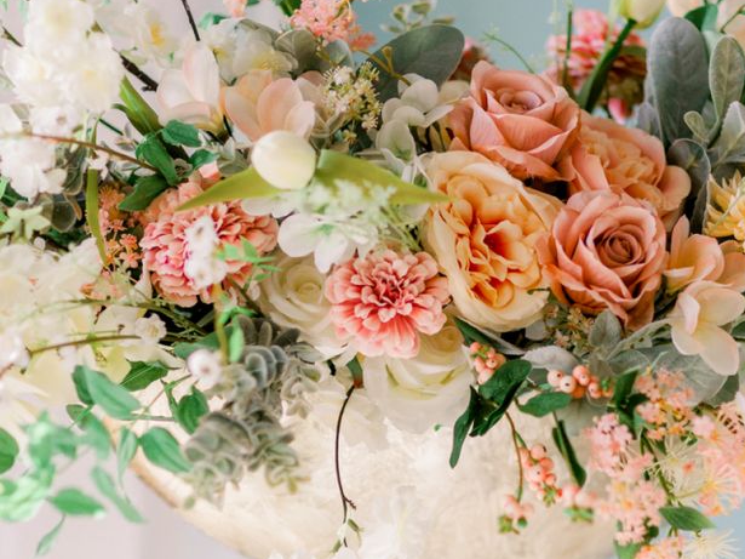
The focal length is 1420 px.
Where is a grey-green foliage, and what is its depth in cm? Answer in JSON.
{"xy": [250, 414], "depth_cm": 70.8}
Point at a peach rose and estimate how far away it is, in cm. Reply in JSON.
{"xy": [487, 239], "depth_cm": 79.1}
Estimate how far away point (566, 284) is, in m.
0.782
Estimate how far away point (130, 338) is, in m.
0.775
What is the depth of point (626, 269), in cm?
78.3
